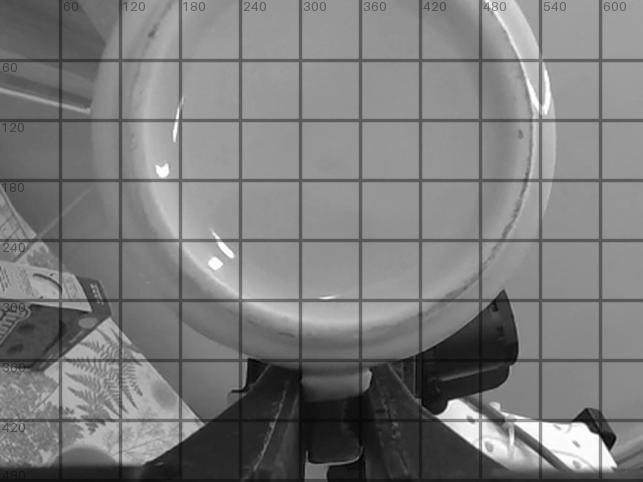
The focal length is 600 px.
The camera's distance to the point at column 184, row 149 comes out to eleven centimetres.
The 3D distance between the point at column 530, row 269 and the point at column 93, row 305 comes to forty-eight centimetres.
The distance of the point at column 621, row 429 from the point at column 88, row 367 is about sixty-five centimetres.
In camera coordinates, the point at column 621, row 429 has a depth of seventy-three centimetres.
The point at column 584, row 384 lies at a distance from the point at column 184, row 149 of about seventy-four centimetres.
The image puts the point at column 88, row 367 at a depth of sixty-four centimetres.
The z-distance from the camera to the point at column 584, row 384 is seventy-two centimetres.
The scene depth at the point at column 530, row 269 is sixty-nine centimetres.
